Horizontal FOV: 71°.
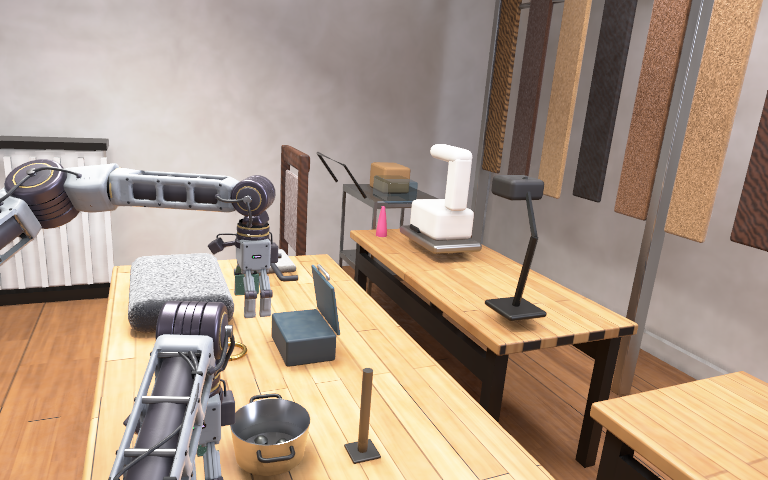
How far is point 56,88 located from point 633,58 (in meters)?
3.95

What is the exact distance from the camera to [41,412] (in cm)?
253.6

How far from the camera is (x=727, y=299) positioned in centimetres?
316.2

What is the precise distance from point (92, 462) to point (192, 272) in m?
0.93

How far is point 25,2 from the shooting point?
3.48 m

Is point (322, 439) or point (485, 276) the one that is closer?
point (322, 439)

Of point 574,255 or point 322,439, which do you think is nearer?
point 322,439

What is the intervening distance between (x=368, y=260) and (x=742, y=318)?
2.17 m

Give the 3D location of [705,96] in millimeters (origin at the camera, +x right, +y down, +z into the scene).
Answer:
(1507, -673, 2524)

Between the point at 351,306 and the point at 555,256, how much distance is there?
2824mm

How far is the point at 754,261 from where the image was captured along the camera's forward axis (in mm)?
3012

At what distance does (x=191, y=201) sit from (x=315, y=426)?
2.219ft

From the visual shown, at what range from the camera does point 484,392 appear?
82.92 inches

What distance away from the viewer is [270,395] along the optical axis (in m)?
1.35

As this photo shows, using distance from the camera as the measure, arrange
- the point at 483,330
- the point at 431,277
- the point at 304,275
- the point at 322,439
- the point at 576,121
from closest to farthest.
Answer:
1. the point at 322,439
2. the point at 483,330
3. the point at 304,275
4. the point at 431,277
5. the point at 576,121

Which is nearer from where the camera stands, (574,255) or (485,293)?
(485,293)

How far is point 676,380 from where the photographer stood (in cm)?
328.2

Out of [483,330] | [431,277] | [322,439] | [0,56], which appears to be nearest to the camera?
[322,439]

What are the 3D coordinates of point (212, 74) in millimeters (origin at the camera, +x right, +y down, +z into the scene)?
(-1286, -1241, 4039)

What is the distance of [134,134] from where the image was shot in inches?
155.22

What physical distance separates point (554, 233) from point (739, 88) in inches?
86.43

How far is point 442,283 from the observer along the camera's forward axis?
2.53m

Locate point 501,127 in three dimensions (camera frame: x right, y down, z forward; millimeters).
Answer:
(868, -831, 3977)
